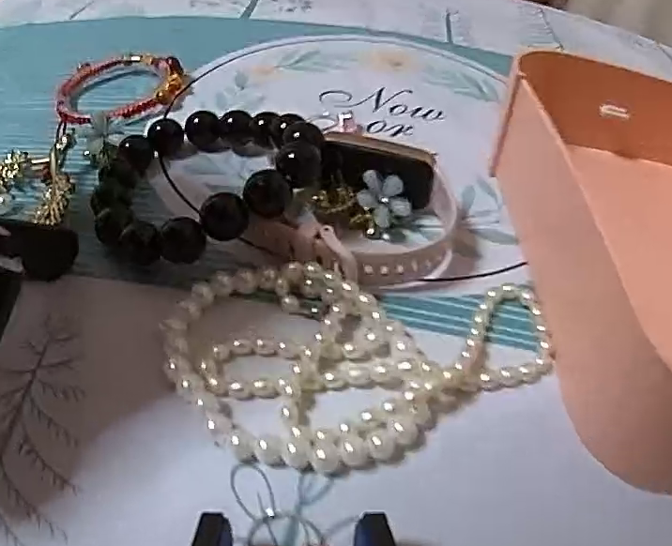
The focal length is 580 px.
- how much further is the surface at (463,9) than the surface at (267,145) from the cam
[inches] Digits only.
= 6.4
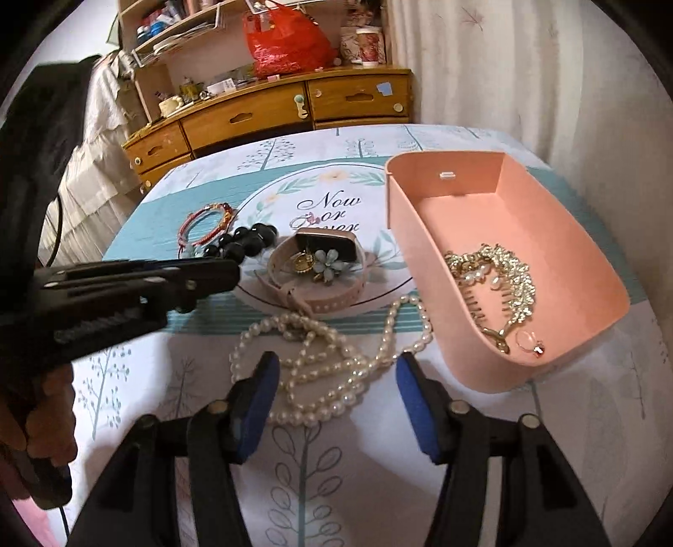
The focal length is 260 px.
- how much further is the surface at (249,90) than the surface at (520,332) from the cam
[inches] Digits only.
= 19.7
